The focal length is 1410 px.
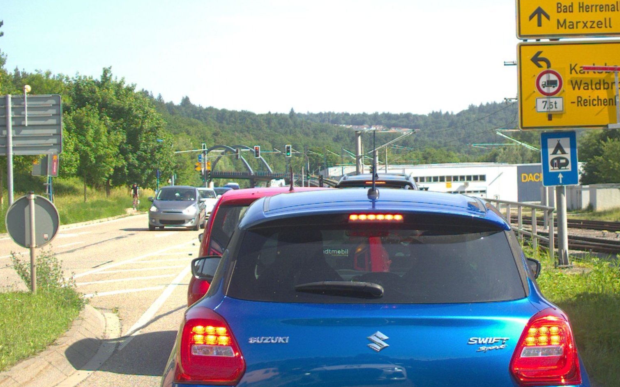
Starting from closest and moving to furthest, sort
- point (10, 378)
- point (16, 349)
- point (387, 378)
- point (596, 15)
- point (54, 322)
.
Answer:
point (387, 378)
point (10, 378)
point (16, 349)
point (54, 322)
point (596, 15)

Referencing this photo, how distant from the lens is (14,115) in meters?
60.5

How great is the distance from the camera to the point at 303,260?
6477mm

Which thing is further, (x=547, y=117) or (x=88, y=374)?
(x=547, y=117)

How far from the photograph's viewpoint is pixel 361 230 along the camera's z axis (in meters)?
5.56

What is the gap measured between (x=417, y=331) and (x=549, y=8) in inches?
571

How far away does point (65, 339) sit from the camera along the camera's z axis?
12087mm

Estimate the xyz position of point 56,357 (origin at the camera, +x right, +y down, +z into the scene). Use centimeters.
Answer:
(-200, 129, 1109)

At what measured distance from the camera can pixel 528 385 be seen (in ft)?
18.1

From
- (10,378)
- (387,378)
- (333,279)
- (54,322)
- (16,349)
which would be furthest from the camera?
(54,322)

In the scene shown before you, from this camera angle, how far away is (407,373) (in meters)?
5.22

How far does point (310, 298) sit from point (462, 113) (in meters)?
14.1

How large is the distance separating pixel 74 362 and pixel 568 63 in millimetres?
10026

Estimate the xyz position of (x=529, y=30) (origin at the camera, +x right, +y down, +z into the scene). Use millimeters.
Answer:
(2996, -2213, 19202)

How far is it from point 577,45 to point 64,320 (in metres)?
8.94

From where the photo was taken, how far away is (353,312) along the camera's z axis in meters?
5.35

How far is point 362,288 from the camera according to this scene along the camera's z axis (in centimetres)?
533

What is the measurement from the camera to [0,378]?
9.80 meters

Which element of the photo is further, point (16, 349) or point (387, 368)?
point (16, 349)

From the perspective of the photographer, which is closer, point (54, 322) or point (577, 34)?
point (54, 322)

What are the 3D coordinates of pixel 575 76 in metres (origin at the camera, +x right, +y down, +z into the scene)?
(3.61, -1.59, 19.15)

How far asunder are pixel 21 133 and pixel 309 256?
56.4m

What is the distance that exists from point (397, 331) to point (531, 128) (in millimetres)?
14065
